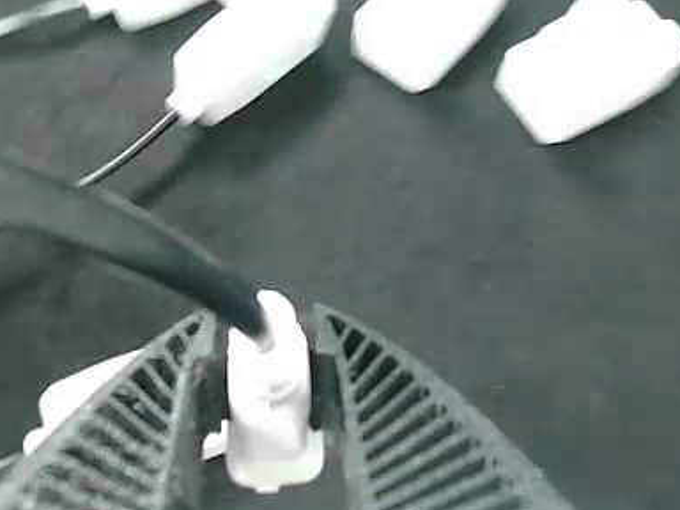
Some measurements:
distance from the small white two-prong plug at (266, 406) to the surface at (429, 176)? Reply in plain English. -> Close to 144 millimeters.
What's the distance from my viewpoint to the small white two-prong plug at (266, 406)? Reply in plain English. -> The camera is 118 millimeters from the small white two-prong plug at (266, 406).
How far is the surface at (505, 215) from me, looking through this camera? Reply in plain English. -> About 245 millimeters.
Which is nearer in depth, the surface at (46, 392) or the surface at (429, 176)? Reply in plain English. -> Going with the surface at (46, 392).
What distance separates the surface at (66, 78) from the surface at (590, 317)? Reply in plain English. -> About 178 millimeters, straight-line.
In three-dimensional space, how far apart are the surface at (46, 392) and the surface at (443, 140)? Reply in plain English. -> approx 138 millimeters
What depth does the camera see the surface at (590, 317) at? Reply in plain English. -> Depth: 233 millimeters.
